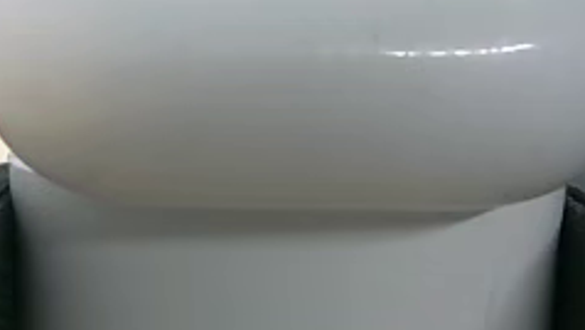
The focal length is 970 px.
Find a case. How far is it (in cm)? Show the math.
Pixel: (306, 208)
Opposite edges: (14, 194), (564, 201)
Apparent size = √((564 - 14)² + (201 - 194)²) = 550 px
Actual size ≈ 4.8 cm
Distance = focal length × actual size / apparent size = 970 × 4.8 / 550 = 8.5 cm
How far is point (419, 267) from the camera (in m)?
0.08
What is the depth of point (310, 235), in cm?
8.3
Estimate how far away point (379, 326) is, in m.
0.09
